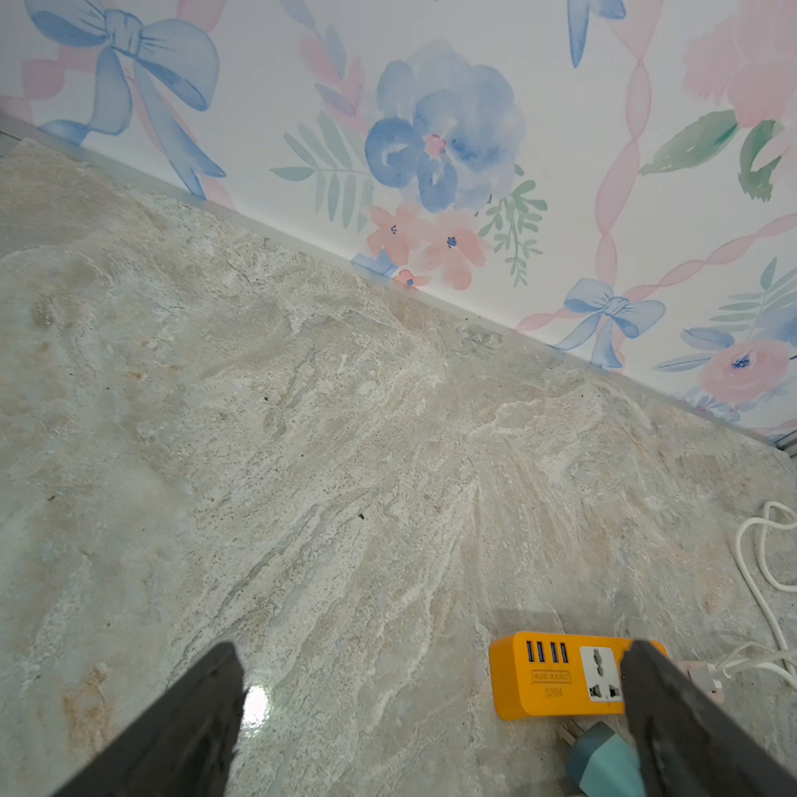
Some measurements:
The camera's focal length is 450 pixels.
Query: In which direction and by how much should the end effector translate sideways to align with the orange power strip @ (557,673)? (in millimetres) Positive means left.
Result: -87
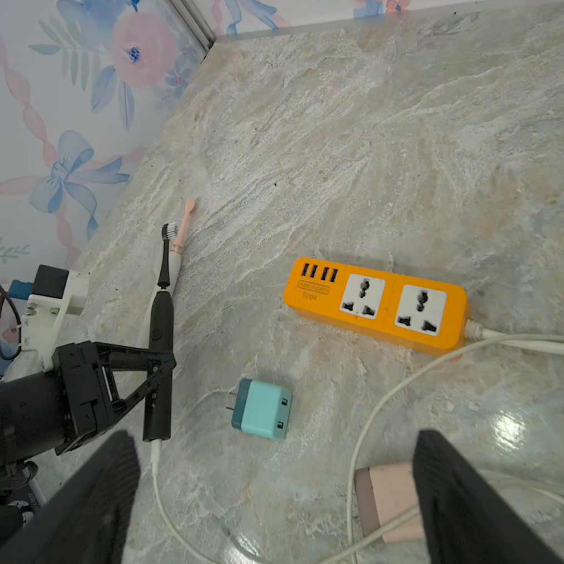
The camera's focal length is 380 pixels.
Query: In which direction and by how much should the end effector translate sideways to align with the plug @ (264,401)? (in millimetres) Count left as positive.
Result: +16
